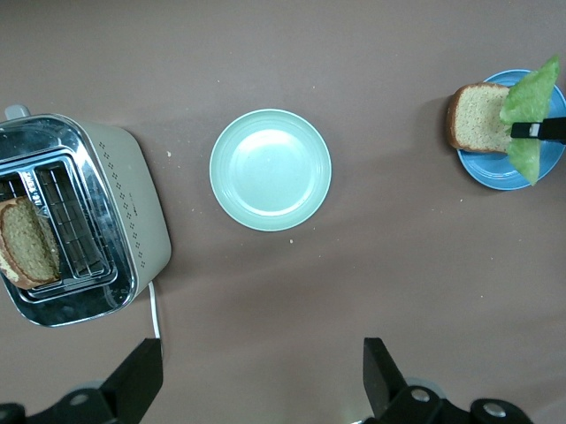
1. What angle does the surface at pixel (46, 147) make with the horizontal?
~2°
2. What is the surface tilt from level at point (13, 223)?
~88°
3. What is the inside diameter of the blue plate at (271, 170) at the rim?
~18.6 cm
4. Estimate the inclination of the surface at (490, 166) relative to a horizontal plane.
~6°
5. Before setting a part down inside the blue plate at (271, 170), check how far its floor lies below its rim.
~1.6 cm
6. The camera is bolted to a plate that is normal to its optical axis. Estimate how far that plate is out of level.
~9°
